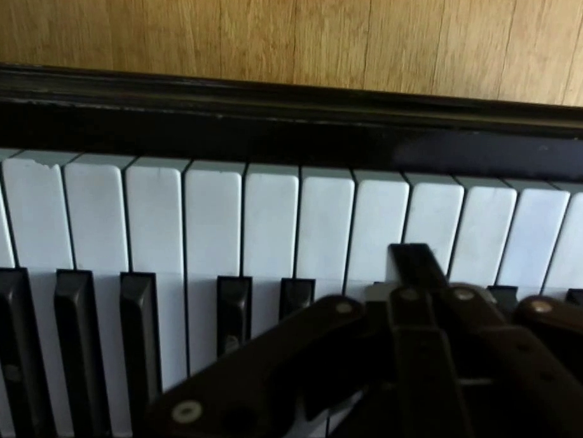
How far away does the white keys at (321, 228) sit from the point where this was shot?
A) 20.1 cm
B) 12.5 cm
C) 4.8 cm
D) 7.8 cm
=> A) 20.1 cm
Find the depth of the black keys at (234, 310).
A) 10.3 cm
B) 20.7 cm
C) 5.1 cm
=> B) 20.7 cm
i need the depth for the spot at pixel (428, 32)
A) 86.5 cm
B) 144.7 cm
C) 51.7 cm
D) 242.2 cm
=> A) 86.5 cm
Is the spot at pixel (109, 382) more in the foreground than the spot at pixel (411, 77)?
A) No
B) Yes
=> B) Yes
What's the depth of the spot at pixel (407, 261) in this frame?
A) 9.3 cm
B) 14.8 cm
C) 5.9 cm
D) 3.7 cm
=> B) 14.8 cm
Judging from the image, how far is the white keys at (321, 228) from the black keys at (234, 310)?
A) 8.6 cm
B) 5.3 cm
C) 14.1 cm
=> B) 5.3 cm
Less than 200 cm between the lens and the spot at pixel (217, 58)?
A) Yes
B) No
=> A) Yes
